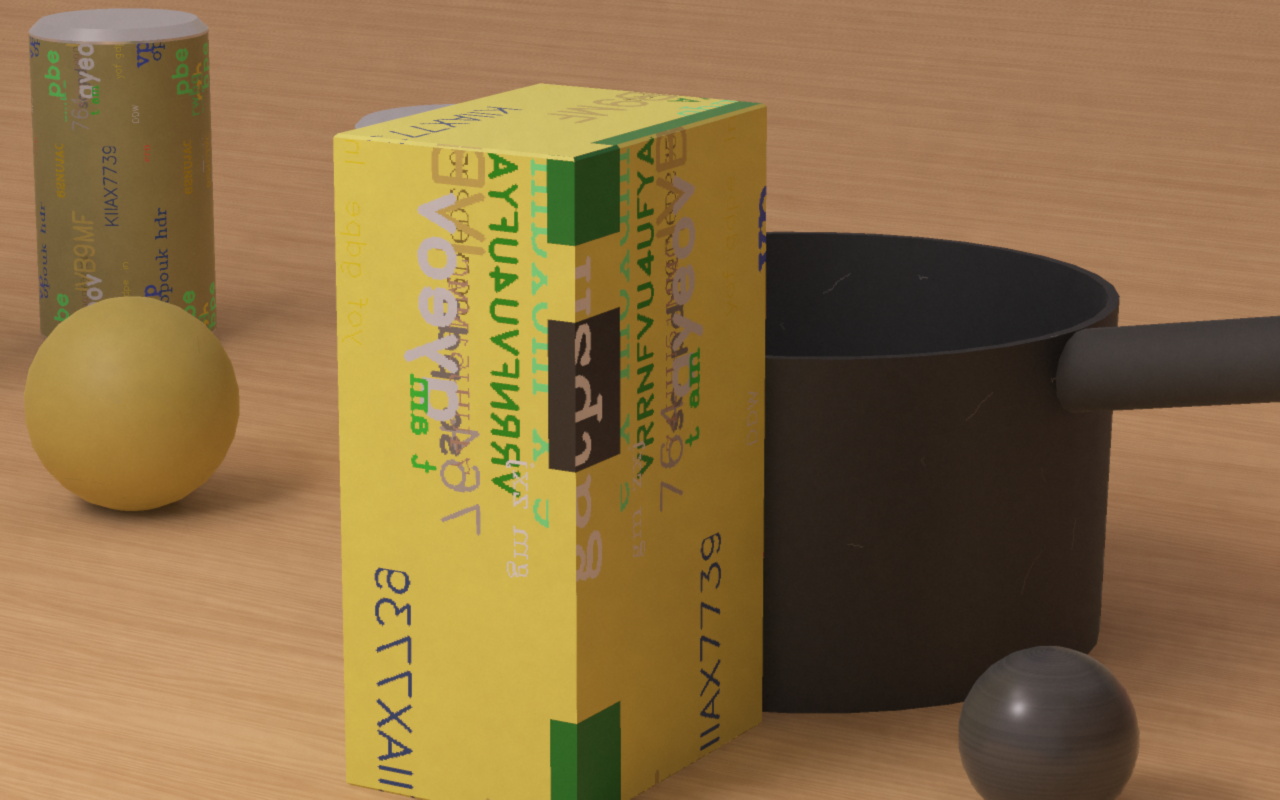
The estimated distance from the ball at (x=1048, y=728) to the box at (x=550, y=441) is 0.13 metres.
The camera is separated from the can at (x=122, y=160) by 1.32 metres.
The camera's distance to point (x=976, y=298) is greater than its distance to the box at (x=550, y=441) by 0.23 metres.
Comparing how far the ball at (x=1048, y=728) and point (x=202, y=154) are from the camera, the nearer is the ball at (x=1048, y=728).
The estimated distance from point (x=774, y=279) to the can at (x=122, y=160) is 0.34 metres.
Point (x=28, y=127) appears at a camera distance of 1.85 metres.
